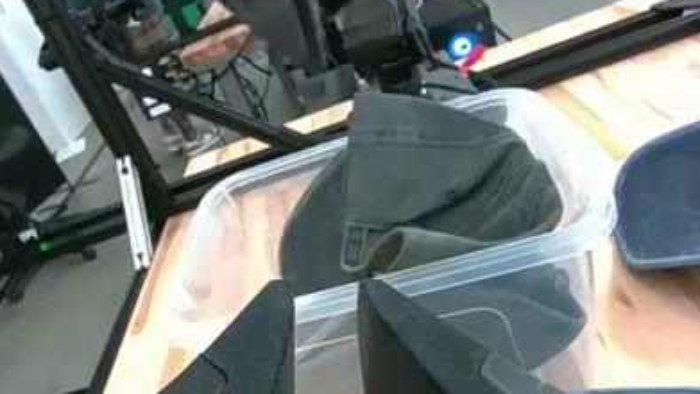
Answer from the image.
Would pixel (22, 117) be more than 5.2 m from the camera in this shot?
nope
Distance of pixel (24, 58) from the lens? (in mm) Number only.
3256
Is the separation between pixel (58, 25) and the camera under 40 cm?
nope
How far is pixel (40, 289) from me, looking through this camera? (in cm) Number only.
265.6
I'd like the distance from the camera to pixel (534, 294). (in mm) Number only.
302
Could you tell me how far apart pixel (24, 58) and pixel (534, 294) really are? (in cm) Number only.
367.3
